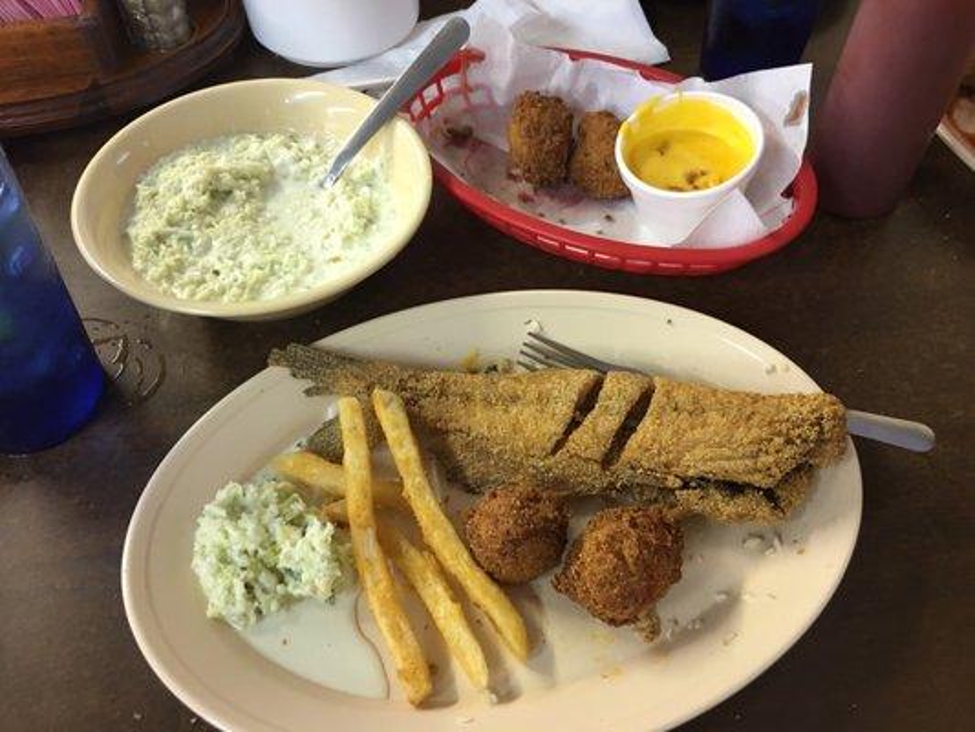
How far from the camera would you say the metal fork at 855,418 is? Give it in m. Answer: about 0.585 m
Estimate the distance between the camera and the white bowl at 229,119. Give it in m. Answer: about 0.726 m
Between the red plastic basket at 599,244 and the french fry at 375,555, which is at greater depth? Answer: the red plastic basket
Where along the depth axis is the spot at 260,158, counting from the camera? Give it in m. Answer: about 0.715 m
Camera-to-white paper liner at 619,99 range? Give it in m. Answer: about 0.744 m
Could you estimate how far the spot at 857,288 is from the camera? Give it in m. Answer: about 0.691 m
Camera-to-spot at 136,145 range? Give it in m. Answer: about 0.698 m
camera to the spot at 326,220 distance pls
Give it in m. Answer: about 0.688 m
